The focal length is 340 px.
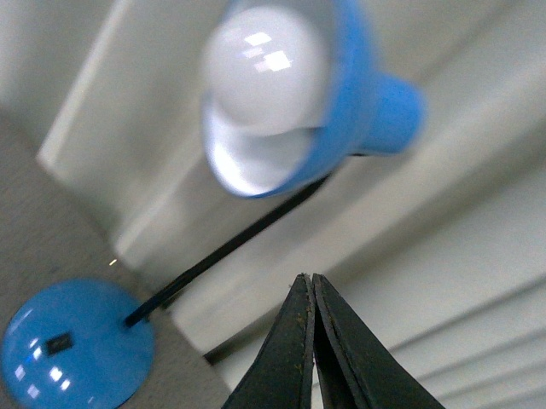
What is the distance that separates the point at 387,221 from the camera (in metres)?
0.288

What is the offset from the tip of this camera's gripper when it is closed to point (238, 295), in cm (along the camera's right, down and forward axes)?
(-4.6, 7.1, 26.4)

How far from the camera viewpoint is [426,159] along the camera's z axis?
25.1 centimetres

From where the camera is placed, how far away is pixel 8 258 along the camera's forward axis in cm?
37.3

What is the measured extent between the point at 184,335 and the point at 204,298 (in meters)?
0.064

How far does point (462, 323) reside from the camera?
29.3 cm

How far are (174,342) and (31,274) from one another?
17.9 centimetres

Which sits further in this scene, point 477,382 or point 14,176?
point 14,176

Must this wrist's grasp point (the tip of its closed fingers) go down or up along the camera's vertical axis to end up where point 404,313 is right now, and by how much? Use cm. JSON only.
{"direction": "down", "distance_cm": 7.3}

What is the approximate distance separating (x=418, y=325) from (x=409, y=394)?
11.00 inches

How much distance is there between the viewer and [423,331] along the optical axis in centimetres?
30.7

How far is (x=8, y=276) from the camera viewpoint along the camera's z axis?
367 mm

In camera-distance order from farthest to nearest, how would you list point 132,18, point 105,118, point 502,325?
1. point 105,118
2. point 132,18
3. point 502,325

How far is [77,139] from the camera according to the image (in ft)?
1.280

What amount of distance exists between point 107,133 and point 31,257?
0.549 feet

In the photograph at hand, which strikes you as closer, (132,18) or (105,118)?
(132,18)

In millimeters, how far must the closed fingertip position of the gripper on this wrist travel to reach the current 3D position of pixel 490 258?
234

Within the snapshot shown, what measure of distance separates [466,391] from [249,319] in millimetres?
225

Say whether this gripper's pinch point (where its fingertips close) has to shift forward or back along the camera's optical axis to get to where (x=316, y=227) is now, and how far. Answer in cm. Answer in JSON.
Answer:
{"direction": "forward", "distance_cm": 21.1}

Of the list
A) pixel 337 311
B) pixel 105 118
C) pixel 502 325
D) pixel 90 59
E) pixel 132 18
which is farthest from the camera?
pixel 105 118

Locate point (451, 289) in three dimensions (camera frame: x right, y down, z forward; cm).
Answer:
(15.0, 6.8, 28.4)

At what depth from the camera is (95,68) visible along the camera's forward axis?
34.3 centimetres

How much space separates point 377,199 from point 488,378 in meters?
0.199

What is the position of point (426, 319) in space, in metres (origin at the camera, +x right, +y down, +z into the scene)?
(0.137, 0.099, 0.302)

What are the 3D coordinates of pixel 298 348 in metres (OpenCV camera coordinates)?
(0.005, 0.029, 0.070)

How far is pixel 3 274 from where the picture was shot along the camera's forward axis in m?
0.366

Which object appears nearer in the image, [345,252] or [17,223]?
[345,252]
